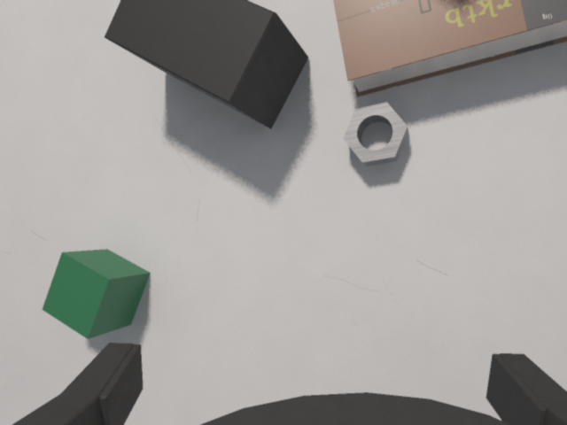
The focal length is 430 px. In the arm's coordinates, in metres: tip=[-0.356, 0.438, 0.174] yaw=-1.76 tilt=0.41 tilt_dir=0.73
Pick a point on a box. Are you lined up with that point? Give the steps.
Box: at (215, 50)
Going straight down, the gripper lands at: (362, 312)
Error right in the image ≈ -0.057 m
Error up in the image ≈ 0.117 m
Image right, in the arm's axes = (cos(yaw), sin(yaw)) = (cos(-1.76), sin(-1.76)) = (-0.188, -0.982)
Image up, in the arm's axes = (-sin(yaw), cos(yaw)) = (0.982, -0.188)
Move = error right × image right + error up × image up = -0.057 × (-0.188, -0.982) + 0.117 × (0.982, -0.188) = (0.126, 0.034) m
Target = tip + move = (-0.356, 0.438) + (0.126, 0.034) = (-0.230, 0.472) m
Distance to move = √(0.126² + 0.034²) = 0.131 m
Lined up (within 0.02 m)? 0.131 ≥ 0.02, so no
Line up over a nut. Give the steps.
Nut: at (368, 119)
Going straight down, the gripper lands at: (362, 312)
Error right in the image ≈ 0.002 m
Error up in the image ≈ 0.094 m
Image right, in the arm's axes = (cos(yaw), sin(yaw)) = (cos(-1.76), sin(-1.76)) = (-0.188, -0.982)
Image up, in the arm's axes = (-sin(yaw), cos(yaw)) = (0.982, -0.188)
Move = error right × image right + error up × image up = 0.002 × (-0.188, -0.982) + 0.094 × (0.982, -0.188) = (0.092, -0.020) m
Target = tip + move = (-0.356, 0.438) + (0.092, -0.020) = (-0.264, 0.418) m
Distance to move = √(0.092² + (-0.020)²) = 0.094 m
Lined up before the move (within 0.02 m)? 0.094 ≥ 0.02, so no
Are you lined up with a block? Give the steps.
Block: at (95, 291)
Going straight down, the gripper lands at: (362, 312)
Error right in the image ≈ -0.133 m
Error up in the image ≈ 0.006 m
Image right, in the arm's axes = (cos(yaw), sin(yaw)) = (cos(-1.76), sin(-1.76)) = (-0.188, -0.982)
Image up, in the arm's axes = (-sin(yaw), cos(yaw)) = (0.982, -0.188)
Move = error right × image right + error up × image up = -0.133 × (-0.188, -0.982) + 0.006 × (0.982, -0.188) = (0.031, 0.129) m
Target = tip + move = (-0.356, 0.438) + (0.031, 0.129) = (-0.325, 0.567) m
Distance to move = √(0.031² + 0.129²) = 0.133 m
Lined up (within 0.02 m)? 0.133 ≥ 0.02, so no
